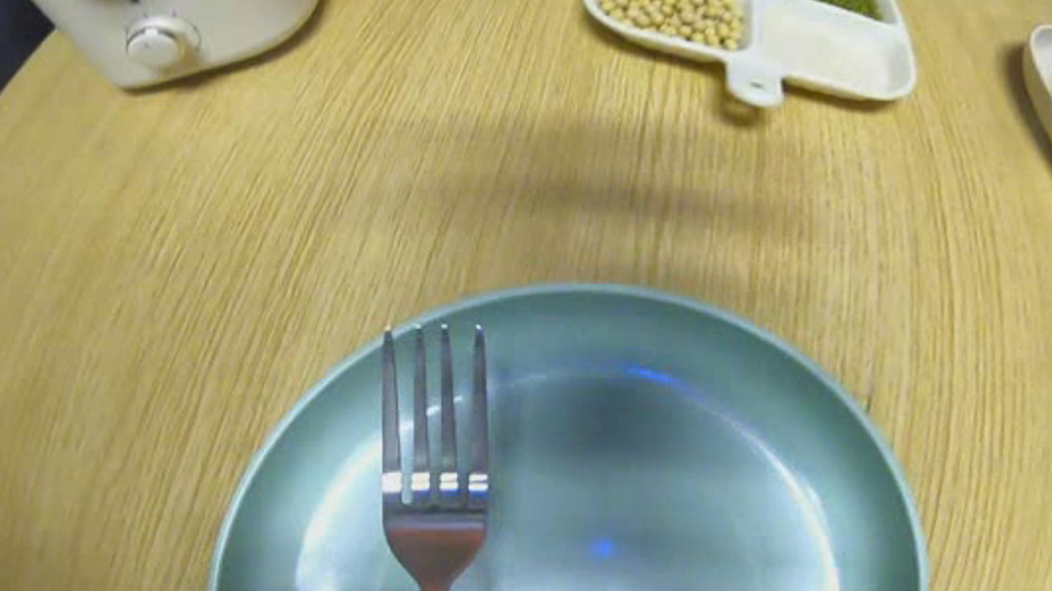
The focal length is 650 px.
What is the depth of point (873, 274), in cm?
20.0
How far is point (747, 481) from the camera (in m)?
0.182
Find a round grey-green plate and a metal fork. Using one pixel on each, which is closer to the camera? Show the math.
Round grey-green plate: pixel (696, 576), depth ≈ 18.0 cm
Metal fork: pixel (432, 493), depth ≈ 15.8 cm
Depths: 15.8 < 18.0
Closer to the camera: metal fork
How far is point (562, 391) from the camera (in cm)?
20.2
